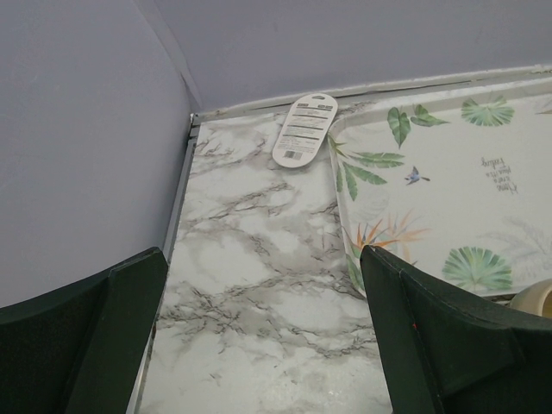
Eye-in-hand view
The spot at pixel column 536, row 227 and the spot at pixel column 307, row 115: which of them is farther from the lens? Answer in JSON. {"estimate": "spot at pixel column 307, row 115"}
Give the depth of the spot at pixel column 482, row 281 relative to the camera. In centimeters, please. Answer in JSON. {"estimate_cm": 37}
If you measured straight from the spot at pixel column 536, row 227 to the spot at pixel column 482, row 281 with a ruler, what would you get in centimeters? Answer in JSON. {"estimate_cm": 10}
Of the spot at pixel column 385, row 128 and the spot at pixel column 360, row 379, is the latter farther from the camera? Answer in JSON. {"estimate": false}
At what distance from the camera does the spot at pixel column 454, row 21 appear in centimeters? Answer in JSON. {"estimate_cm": 50}
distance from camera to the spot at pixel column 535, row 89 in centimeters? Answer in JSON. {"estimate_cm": 50}
